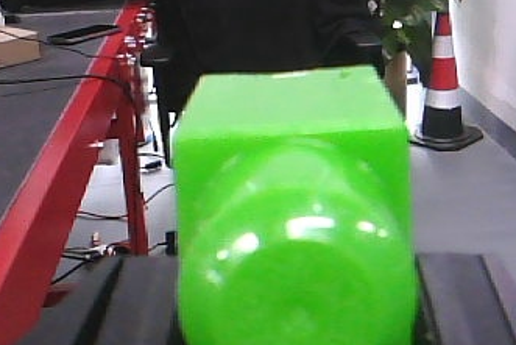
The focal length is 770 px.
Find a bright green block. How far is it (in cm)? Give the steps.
Position in the image: (296, 291)
Opposite edges: (179, 285), (415, 280)
Size in pixels = √((415 - 179)² + (285 - 280)²) = 236 px
Physical size ≈ 2.7 cm
Depth = focal length × physical size / size in pixels = 770 × 2.7 / 236 = 8.8 cm
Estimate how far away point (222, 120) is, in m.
0.10
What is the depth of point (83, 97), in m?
1.29
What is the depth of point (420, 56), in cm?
286.3
